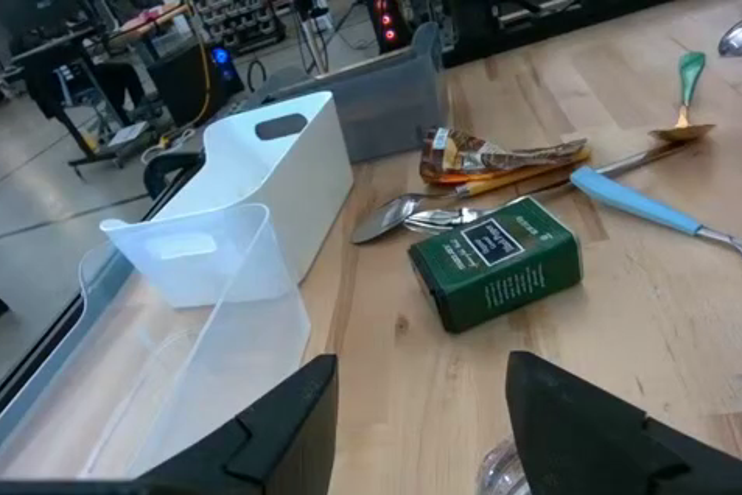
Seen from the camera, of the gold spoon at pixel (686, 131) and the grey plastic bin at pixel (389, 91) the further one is the grey plastic bin.
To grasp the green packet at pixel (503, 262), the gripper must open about 82 millimetres.
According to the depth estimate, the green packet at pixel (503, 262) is 265 millimetres from the camera.
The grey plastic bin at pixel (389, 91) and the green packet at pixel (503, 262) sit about 264 millimetres from each other.
